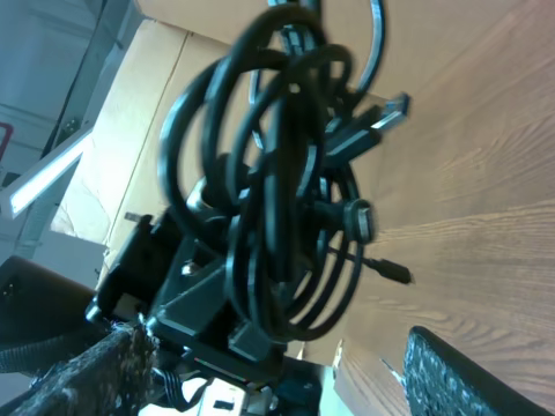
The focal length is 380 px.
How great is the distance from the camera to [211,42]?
3.520 feet

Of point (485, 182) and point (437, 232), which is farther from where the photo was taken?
point (437, 232)

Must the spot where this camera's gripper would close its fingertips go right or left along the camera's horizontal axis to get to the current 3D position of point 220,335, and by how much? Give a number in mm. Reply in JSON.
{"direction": "left", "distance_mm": 27}

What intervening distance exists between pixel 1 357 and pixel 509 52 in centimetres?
75.3

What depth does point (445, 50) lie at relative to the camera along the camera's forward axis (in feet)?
2.548

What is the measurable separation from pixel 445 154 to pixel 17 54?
11.548ft

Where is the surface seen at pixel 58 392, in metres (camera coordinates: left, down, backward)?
(0.036, 0.030, -0.062)

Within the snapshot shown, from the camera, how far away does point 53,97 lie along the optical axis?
10.797 ft

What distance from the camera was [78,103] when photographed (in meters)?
3.341

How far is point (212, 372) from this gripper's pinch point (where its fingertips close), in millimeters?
110

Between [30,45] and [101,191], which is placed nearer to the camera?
[101,191]

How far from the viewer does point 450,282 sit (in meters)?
0.597

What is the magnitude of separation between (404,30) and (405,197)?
1.162 feet

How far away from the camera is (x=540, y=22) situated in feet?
1.815

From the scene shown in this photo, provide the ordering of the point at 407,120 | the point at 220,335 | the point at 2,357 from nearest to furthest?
the point at 220,335
the point at 2,357
the point at 407,120

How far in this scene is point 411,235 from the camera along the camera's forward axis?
77.9 centimetres

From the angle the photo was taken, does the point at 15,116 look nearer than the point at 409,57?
No

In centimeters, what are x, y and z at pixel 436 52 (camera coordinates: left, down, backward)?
(-34.1, -33.3, -79.2)

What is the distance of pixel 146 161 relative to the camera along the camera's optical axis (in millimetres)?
1018

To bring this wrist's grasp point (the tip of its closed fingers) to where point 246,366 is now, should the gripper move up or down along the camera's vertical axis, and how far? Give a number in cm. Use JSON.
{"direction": "down", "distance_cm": 4.1}

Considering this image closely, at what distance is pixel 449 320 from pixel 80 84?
12.221 ft

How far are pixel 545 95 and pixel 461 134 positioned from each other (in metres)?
0.187

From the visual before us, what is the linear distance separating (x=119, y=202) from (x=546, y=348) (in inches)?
36.57

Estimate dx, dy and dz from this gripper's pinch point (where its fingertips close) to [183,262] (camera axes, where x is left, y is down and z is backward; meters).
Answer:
(0.043, -0.010, -0.074)

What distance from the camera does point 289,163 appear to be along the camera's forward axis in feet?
0.398

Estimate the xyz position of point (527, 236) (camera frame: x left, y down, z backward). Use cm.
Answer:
(-31.5, 3.6, -46.4)

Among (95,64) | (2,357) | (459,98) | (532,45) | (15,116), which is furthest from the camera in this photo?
(95,64)
